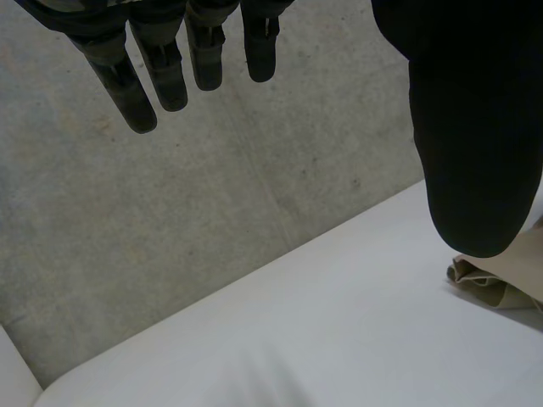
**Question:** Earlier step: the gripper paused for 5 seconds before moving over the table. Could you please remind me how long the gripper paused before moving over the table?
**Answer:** The gripper paused for 5 seconds.

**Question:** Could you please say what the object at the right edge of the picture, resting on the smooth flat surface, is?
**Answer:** It appears to be a piece of folded beige fabric.

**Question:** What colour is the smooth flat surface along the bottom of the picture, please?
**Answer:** White

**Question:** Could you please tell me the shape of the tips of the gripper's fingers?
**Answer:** Rounded

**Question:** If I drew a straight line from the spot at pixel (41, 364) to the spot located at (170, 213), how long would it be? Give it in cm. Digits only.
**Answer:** 39.6

